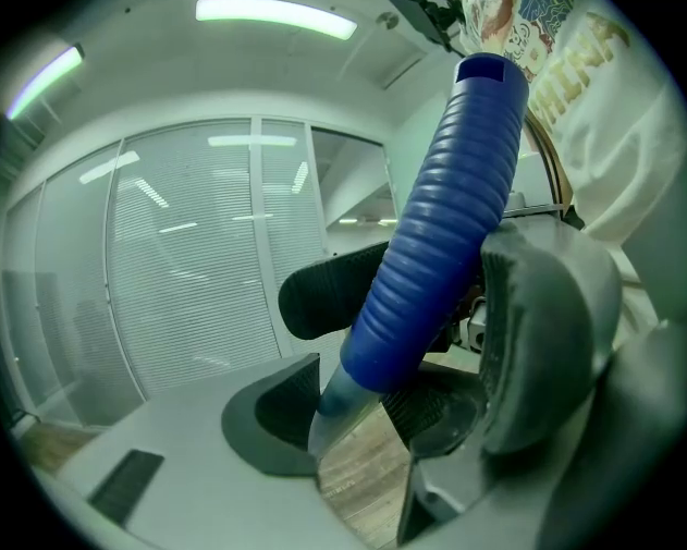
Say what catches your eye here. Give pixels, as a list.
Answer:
- blue ribbed handle grip (441, 234)

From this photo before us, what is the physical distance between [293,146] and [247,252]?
3.231ft

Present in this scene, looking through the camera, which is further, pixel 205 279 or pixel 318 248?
pixel 318 248

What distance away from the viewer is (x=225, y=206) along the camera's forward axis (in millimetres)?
974

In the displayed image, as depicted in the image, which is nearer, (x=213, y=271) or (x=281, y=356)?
(x=213, y=271)

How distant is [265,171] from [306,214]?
474mm

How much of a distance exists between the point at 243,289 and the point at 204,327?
0.387 metres

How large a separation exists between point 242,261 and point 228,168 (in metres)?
0.731

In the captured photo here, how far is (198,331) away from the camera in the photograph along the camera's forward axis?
880 millimetres

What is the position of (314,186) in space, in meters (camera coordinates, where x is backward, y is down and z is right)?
(-1.264, -0.738, -0.248)

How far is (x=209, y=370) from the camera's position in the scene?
0.889 m

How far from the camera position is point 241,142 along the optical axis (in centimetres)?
97.8

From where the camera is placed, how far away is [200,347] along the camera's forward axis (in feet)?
2.877

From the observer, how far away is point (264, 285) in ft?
3.587

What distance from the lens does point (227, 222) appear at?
98.4 cm

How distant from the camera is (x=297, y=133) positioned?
3.877ft

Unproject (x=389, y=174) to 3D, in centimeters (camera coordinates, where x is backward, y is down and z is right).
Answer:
(-171.7, -118.4, 53.5)
